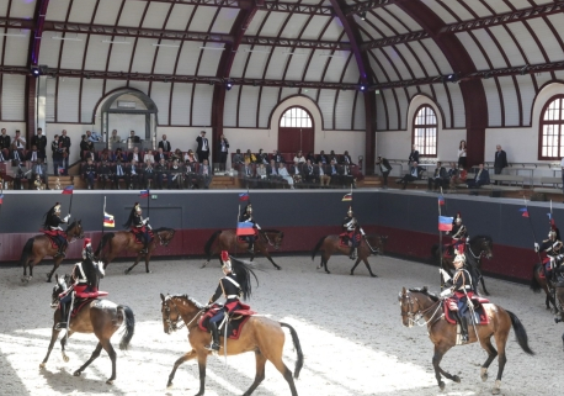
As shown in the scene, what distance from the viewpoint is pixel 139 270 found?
73.6 feet

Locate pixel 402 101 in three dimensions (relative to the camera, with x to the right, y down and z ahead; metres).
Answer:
(6.28, -5.03, 39.57)

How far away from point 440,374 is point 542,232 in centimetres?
1134

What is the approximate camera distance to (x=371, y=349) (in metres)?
13.4

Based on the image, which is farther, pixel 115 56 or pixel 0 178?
pixel 115 56

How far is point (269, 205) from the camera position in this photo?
26237 millimetres

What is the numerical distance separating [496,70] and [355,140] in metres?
11.1

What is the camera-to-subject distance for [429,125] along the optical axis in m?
38.2

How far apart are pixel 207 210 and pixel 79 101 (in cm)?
1284

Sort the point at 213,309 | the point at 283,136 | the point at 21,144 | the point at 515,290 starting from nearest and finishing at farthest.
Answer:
the point at 213,309
the point at 515,290
the point at 21,144
the point at 283,136

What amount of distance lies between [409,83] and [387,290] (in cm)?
1914

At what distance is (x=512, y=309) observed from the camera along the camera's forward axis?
1753 cm

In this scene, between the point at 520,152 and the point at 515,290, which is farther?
the point at 520,152

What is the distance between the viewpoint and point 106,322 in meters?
11.1

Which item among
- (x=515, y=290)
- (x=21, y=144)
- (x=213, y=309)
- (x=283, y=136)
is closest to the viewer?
(x=213, y=309)

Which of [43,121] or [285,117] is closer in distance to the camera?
[43,121]

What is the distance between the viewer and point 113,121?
35.7 meters

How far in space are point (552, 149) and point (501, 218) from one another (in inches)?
427

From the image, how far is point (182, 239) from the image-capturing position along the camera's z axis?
2504 cm

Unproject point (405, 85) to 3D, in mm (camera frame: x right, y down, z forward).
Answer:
(6040, -5476, 36929)

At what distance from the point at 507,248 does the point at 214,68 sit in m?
19.2

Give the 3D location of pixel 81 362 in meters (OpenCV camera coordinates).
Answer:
(-3.28, 2.69, 12.21)

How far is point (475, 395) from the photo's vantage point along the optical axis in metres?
11.0
